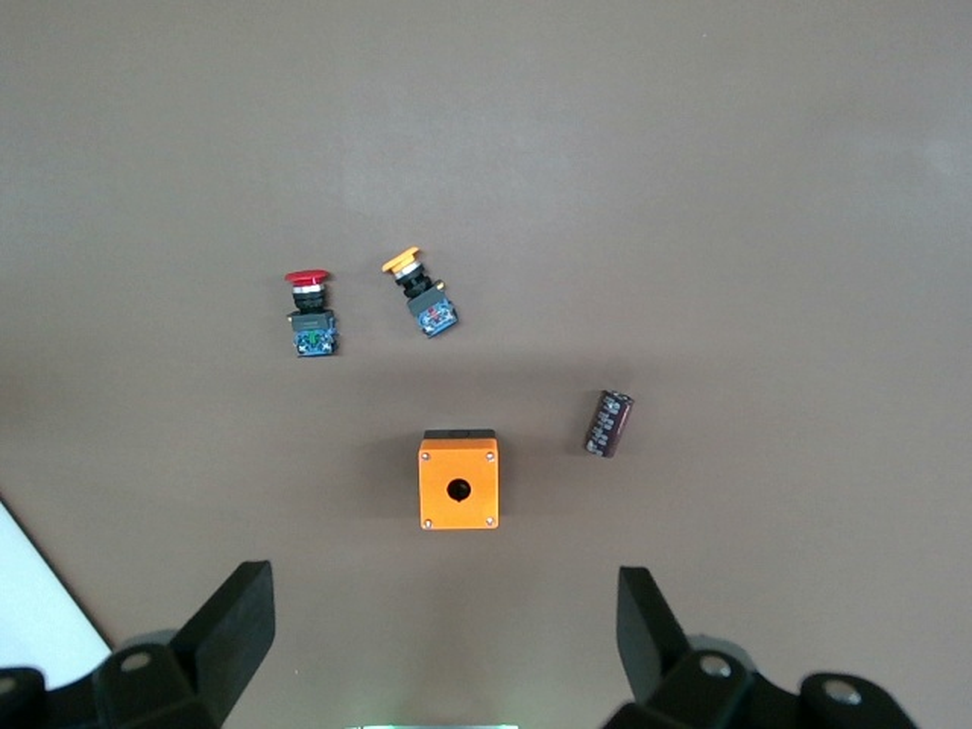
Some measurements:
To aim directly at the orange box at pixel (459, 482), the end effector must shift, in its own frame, down.
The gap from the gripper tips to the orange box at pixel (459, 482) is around 0.39 meters.
